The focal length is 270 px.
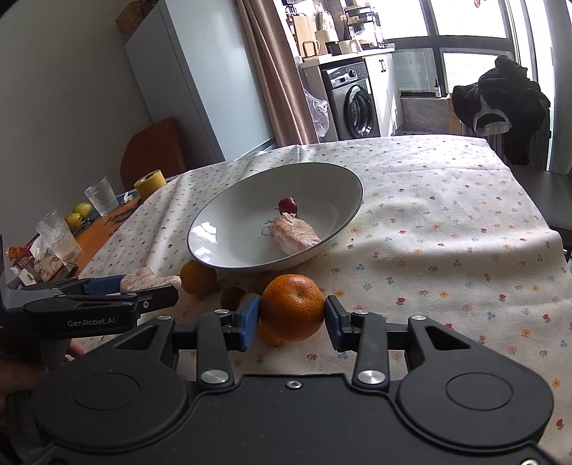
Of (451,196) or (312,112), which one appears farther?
(312,112)

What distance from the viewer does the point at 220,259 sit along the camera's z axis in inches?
10.87

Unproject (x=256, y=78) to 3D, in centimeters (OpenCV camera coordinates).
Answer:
(-17.7, -74.9, 110.2)

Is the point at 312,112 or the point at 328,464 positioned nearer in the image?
the point at 328,464

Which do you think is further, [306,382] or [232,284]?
[232,284]

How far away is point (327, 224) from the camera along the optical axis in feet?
0.947

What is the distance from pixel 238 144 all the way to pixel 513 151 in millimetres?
1196

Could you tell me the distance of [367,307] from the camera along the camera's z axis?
20.1cm

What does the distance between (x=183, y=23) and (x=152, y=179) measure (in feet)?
2.420

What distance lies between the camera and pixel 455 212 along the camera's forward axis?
24.9cm

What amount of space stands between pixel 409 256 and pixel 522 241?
119 mm

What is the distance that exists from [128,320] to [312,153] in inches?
17.20

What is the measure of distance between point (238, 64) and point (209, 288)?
3.713ft

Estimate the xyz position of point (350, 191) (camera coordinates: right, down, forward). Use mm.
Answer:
(63, -49, 288)

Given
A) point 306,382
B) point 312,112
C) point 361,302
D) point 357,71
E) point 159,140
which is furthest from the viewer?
point 357,71

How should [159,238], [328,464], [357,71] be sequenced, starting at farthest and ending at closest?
[357,71]
[159,238]
[328,464]

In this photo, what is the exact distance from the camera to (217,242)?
1.013ft

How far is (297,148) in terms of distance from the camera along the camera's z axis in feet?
1.746

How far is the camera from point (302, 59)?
4.678ft

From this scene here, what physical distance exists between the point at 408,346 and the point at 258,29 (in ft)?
4.441

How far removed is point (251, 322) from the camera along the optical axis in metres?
0.110

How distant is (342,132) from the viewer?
1661 millimetres

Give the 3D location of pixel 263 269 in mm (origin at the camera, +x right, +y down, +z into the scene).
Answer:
(-25, 29, 223)
